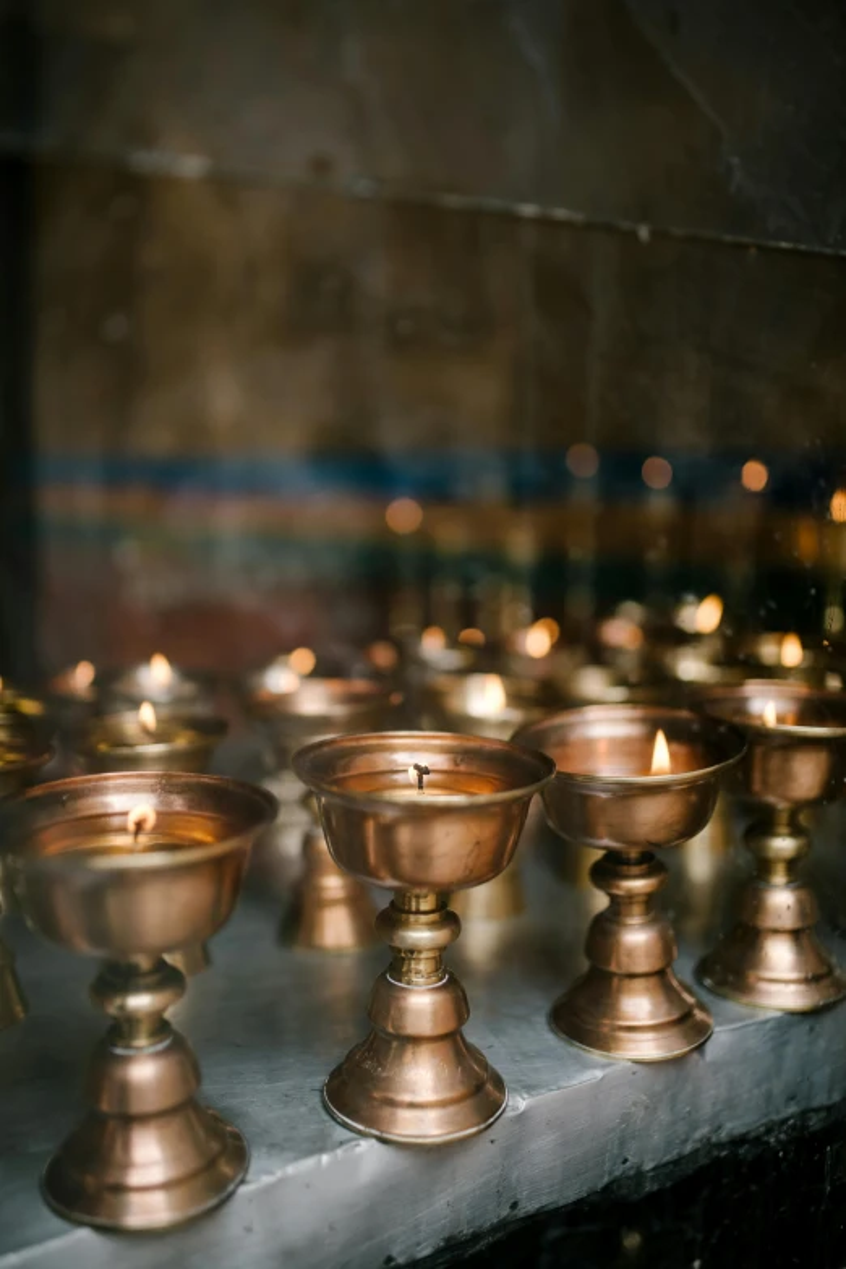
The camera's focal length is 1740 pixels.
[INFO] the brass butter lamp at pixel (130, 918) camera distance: 15.8 in
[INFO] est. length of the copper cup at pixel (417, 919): 4.3 in
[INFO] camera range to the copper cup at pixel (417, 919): 17.9 in
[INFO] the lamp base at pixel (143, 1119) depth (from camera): 16.6 in
